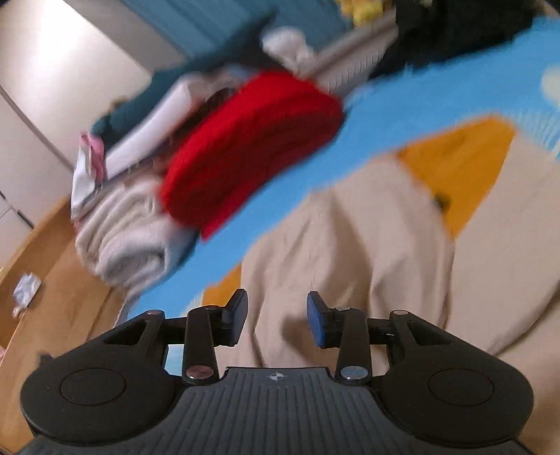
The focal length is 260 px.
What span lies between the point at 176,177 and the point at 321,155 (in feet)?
1.31

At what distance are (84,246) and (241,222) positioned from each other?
2.647ft

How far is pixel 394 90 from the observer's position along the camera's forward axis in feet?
1.96

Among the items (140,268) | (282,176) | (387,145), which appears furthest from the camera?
(140,268)

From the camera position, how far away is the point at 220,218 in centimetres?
79.5

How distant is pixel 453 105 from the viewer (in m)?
0.38

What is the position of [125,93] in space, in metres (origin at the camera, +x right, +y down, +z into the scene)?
(-0.764, -0.701, 1.003)

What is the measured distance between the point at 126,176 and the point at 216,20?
1349mm

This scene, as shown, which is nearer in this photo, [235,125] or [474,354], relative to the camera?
[474,354]

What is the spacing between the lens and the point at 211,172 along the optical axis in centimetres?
68.3

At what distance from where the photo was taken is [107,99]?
1.01m

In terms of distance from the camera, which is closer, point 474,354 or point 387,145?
point 474,354

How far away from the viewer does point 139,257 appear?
0.88m

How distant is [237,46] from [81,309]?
1.21 m

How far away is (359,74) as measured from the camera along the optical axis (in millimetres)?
901

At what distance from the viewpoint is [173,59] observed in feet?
4.24

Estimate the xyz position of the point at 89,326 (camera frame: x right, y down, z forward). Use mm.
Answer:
(-848, 410, 896)

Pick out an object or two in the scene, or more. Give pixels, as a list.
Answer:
- wooden floor [52,315]
